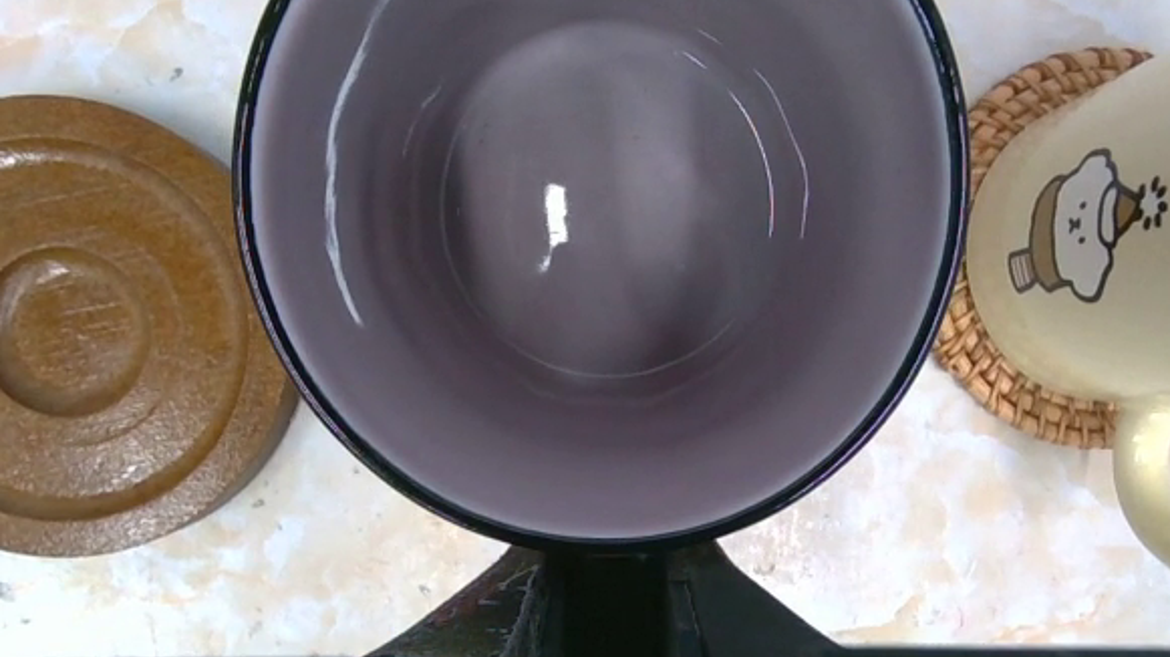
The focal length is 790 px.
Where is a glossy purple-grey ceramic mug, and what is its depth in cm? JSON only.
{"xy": [601, 194], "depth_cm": 12.6}
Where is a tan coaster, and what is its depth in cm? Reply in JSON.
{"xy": [145, 389], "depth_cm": 18.9}
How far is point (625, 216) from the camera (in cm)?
12.7
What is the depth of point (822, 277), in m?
0.114
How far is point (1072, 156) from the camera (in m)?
0.165
